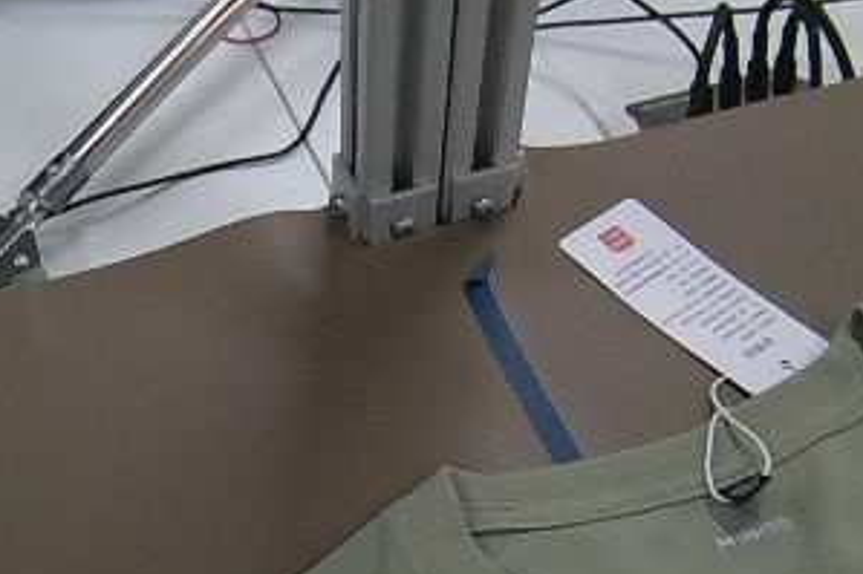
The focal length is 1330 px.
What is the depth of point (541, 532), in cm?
43.3
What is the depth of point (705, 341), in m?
0.480
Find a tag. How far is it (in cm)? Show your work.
Location: (650, 266)
Endpoints: (592, 223), (792, 371)
Span in the image = √((792 - 592)² + (371 - 223)²) = 249 px
True span ≈ 9.5 cm
Distance from the camera = focal length × true span / span in the image = 1330 × 9.5 / 249 = 50.7 cm
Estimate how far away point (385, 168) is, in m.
0.483
